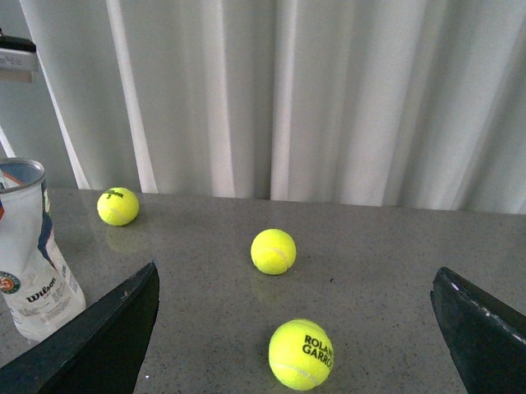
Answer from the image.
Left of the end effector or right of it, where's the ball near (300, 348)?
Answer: Right.
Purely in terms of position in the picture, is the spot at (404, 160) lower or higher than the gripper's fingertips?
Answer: Higher.
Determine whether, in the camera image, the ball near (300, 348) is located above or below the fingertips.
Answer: Below.
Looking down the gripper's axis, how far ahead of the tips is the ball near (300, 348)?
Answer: 0.128 metres.
